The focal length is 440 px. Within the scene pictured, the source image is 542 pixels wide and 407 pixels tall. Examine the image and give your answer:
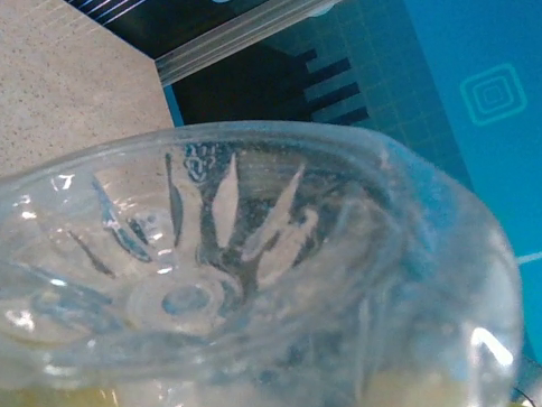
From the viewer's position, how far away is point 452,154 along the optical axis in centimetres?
68.0

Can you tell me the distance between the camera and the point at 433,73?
27.22 inches

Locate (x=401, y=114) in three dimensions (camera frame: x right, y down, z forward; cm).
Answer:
(20.2, -13.7, 70.4)

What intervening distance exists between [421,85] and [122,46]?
0.46 metres

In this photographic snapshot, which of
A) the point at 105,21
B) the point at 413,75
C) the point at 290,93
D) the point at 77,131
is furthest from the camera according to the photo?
the point at 290,93

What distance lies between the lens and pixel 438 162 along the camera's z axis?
2.248 feet

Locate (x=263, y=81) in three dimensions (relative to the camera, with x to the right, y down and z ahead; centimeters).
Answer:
(-1.4, -20.9, 76.2)

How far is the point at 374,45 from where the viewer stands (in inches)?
28.22

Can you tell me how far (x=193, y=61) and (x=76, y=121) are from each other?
348mm

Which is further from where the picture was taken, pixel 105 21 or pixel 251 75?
pixel 251 75

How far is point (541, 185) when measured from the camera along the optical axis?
0.64 metres

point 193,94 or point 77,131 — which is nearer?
point 77,131

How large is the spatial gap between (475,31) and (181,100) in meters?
0.48

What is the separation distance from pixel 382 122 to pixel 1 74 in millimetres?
533

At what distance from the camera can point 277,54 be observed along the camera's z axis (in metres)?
0.76

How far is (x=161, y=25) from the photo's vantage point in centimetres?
68.6

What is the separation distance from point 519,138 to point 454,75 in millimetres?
131

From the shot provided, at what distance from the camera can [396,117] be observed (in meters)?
0.70

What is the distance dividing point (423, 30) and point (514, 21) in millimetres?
120

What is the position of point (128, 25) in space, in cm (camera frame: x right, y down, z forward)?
(-21.6, -26.8, 65.5)

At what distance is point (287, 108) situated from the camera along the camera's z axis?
0.75 meters

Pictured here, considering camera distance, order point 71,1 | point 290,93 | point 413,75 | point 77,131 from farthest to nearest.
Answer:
point 290,93 → point 413,75 → point 71,1 → point 77,131
